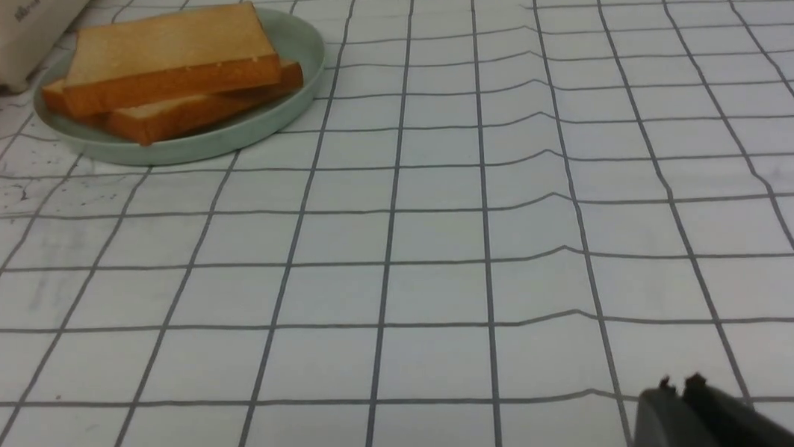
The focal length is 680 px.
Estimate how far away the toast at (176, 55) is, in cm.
37.7
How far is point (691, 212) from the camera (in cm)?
33.0
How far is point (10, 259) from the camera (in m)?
0.341
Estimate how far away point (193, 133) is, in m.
0.396
